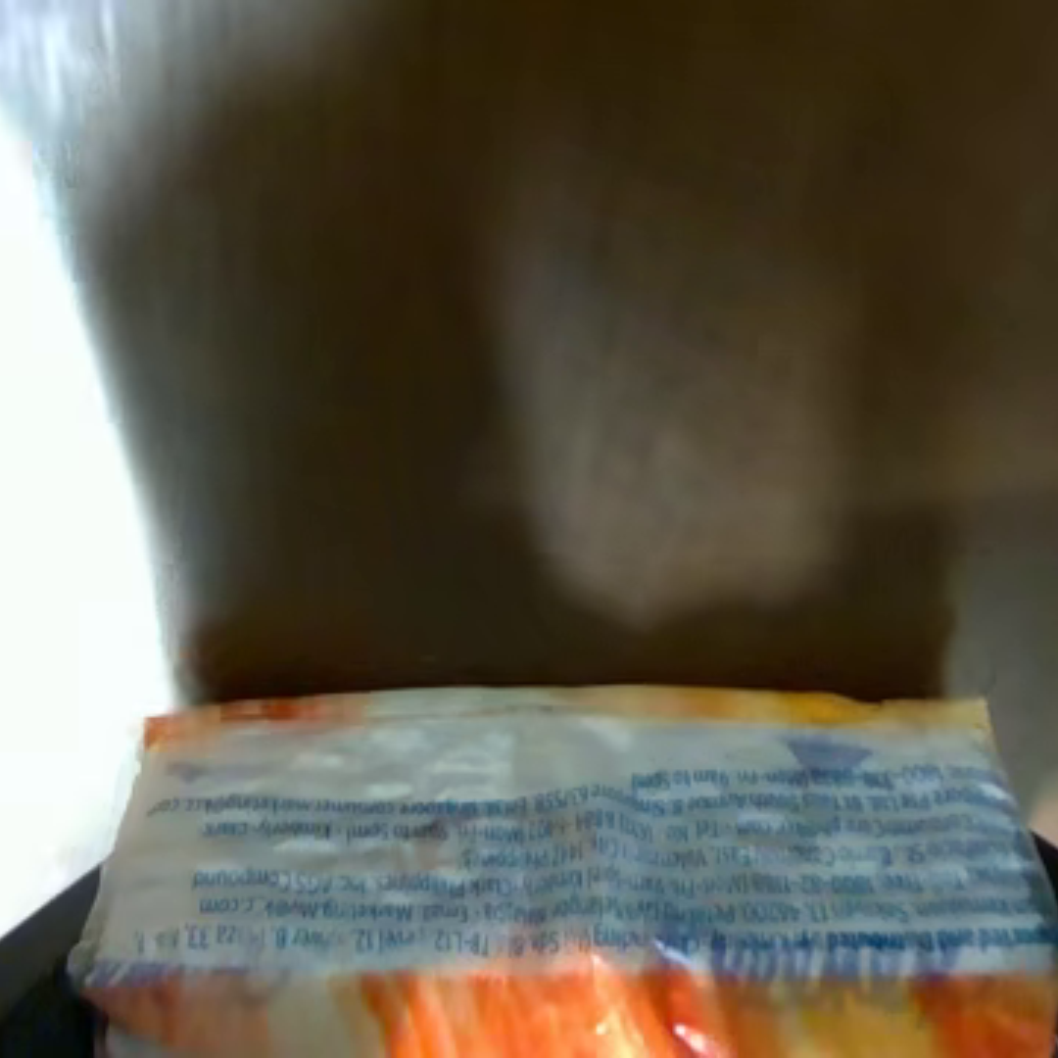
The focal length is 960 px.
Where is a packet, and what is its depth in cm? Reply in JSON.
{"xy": [603, 868], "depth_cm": 6.7}
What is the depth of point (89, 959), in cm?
6.6
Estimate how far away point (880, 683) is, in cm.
8.6
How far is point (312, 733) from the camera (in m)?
0.07
